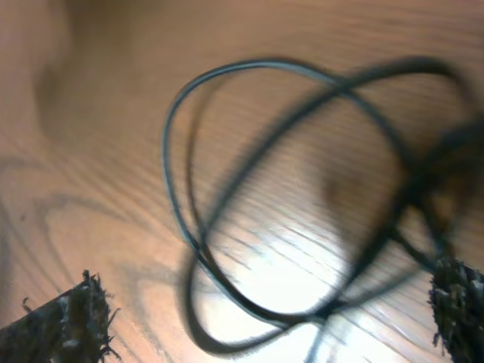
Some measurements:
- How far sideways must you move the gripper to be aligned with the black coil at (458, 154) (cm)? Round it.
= right: 9
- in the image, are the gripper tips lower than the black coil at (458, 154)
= yep
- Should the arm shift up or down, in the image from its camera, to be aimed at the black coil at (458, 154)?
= up
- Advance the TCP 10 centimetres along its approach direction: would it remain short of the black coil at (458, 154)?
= nope
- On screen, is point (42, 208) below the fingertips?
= nope
